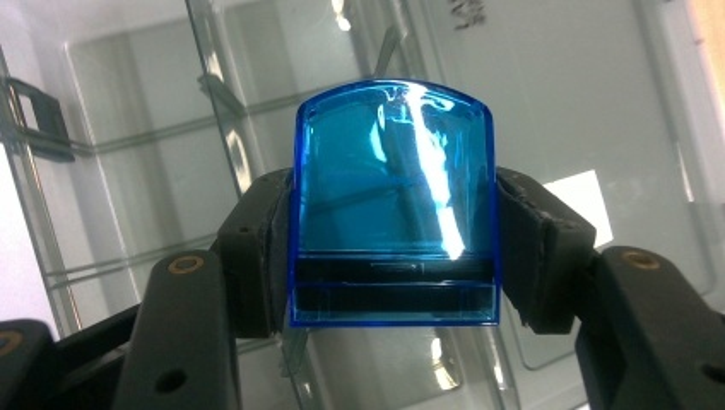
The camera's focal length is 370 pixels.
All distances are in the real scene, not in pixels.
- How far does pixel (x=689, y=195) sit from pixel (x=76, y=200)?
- Roughly 275 mm
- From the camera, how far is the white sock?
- Not in this picture
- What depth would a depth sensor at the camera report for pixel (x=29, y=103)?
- Roughly 147 mm
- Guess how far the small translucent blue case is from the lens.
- Roughly 89 mm
